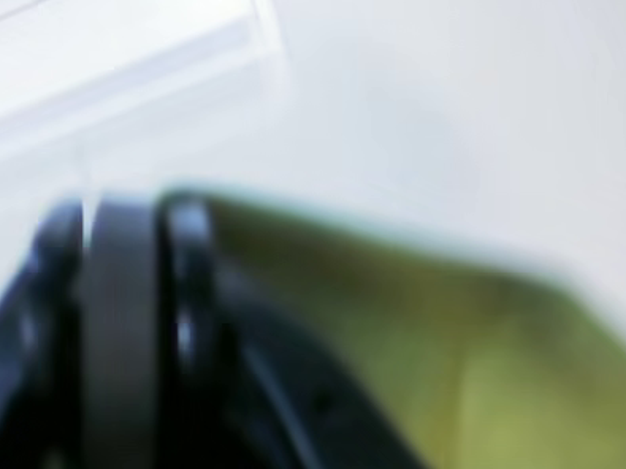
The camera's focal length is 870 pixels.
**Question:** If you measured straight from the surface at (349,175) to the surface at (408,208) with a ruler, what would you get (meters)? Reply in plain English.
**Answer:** The vector from the surface at (349,175) to the surface at (408,208) has a length of 0.033 m.

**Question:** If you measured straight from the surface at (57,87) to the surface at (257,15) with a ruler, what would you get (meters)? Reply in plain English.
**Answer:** The vector from the surface at (57,87) to the surface at (257,15) has a length of 0.118 m.

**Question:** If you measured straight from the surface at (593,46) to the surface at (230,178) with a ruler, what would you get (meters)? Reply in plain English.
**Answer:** The vector from the surface at (593,46) to the surface at (230,178) has a length of 0.178 m.

